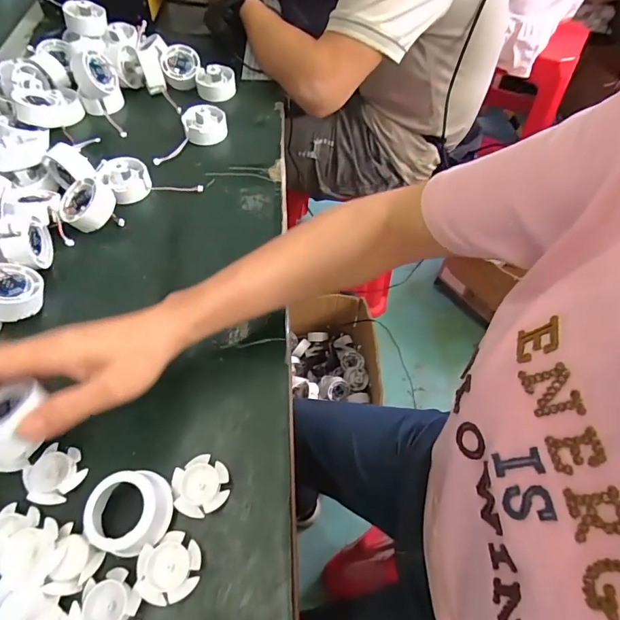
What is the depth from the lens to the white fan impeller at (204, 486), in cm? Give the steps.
Edges: (200, 454), (200, 519)
Actual size parallel to the image plane ≈ 4.8 cm
Size in the image = 519 - 454 = 65 px
Focal length ≈ 430 px
Depth = focal length · actual size / size in the image = 430 · 4.8 / 65 = 31.8 cm
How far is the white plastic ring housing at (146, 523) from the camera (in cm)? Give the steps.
Edges: (83, 513), (172, 513)
Actual size parallel to the image plane ≈ 6.2 cm
Size in the image = 172 - 83 = 89 px
Depth = focal length · actual size / size in the image = 430 · 6.2 / 89 = 30.0 cm
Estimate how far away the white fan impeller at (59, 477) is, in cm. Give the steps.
Edges: (21, 473), (87, 473)
Actual size parallel to the image plane ≈ 4.9 cm
Size in the image = 87 - 21 = 66 px
Depth = focal length · actual size / size in the image = 430 · 4.9 / 66 = 31.9 cm
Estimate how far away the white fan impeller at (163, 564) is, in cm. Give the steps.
Edges: (170, 531), (170, 605)
Actual size parallel to the image plane ≈ 5.0 cm
Size in the image = 605 - 531 = 74 px
Depth = focal length · actual size / size in the image = 430 · 5.0 / 74 = 29.1 cm
